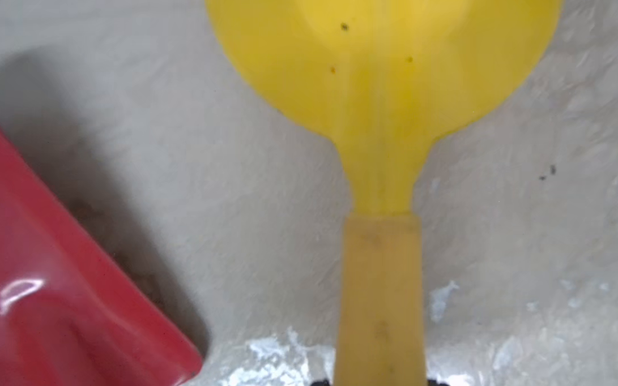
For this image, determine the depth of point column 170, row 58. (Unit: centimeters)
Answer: Close to 12.4 cm.
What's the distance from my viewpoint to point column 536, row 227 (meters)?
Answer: I'd estimate 0.113 m.
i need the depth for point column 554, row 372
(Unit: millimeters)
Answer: 115 mm from the camera.
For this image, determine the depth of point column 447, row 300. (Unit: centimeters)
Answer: Maybe 11.8 cm.
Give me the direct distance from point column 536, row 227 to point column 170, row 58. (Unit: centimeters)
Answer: About 12.4 cm.
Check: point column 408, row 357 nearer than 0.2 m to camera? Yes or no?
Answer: yes
